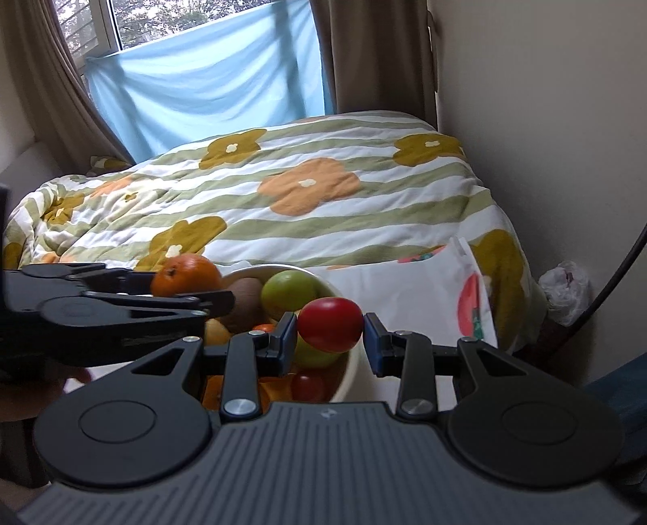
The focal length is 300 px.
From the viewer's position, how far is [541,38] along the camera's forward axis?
0.454 metres

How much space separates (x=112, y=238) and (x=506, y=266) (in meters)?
1.148

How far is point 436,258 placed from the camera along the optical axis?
1.103 feet

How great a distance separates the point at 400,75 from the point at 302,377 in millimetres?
1382

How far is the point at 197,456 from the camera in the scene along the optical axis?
4.1 centimetres

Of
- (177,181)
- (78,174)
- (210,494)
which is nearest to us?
(210,494)

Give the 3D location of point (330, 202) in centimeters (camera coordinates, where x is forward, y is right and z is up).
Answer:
(78.1, 0.6, 12.4)

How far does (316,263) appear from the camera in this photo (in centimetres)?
62.8

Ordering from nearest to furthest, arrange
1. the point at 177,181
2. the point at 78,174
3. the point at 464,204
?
the point at 464,204 → the point at 177,181 → the point at 78,174

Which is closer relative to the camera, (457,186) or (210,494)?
(210,494)

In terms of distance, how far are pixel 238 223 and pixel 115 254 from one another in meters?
0.455

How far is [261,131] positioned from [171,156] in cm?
43.0

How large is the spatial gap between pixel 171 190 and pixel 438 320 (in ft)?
3.407

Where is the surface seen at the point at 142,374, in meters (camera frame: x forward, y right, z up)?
(0.067, -0.052, -0.035)

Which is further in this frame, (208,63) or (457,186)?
(208,63)

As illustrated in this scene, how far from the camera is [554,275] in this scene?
59.1 cm

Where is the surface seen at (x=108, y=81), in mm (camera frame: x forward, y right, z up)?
(1144, -1221, 940)

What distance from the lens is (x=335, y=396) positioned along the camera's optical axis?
0.216 m

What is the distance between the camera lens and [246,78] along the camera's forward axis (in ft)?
4.306

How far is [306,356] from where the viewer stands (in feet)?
0.768

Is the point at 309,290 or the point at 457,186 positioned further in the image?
the point at 457,186

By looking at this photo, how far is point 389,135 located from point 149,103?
1298 millimetres

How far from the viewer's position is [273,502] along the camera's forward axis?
0.033 m
